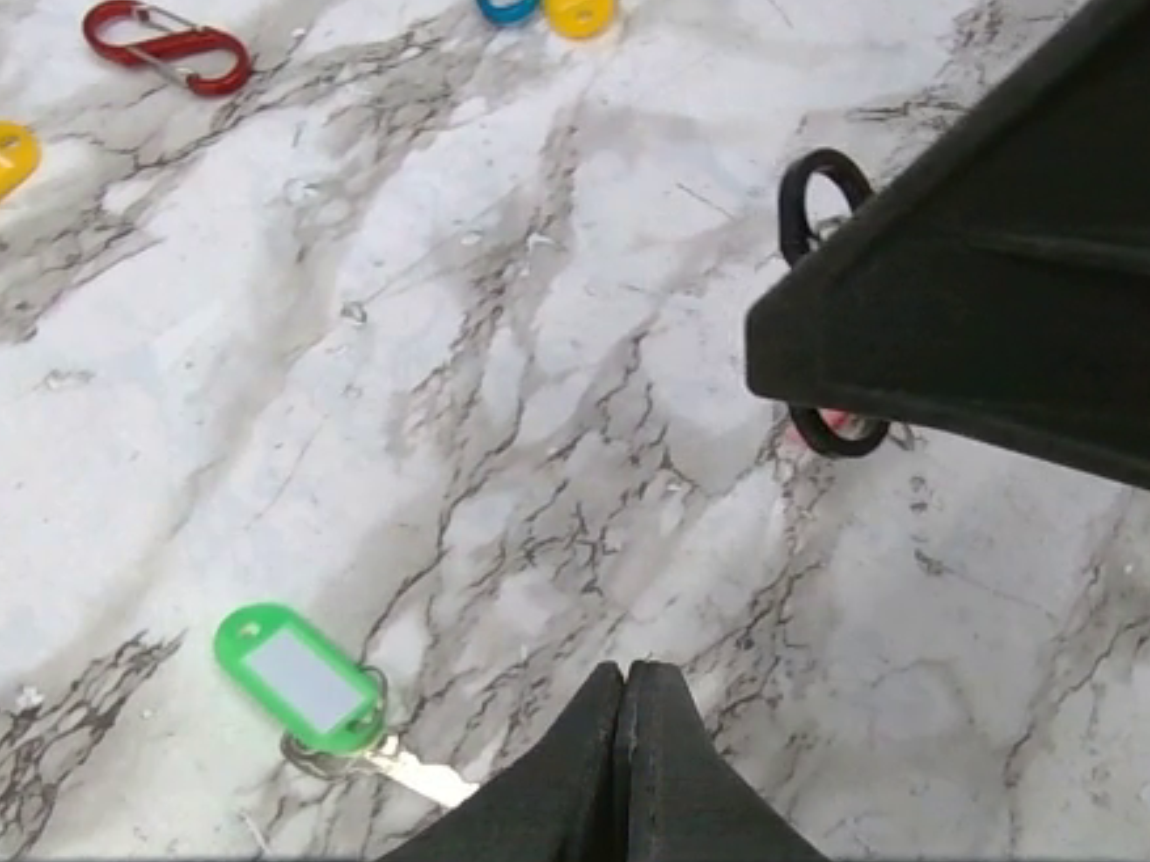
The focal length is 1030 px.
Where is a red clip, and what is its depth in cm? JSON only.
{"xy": [179, 40], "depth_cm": 31.1}
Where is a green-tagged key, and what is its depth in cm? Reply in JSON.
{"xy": [307, 682], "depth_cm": 25.4}
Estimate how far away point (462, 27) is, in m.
0.328
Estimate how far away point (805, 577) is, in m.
0.281
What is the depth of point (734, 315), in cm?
30.5
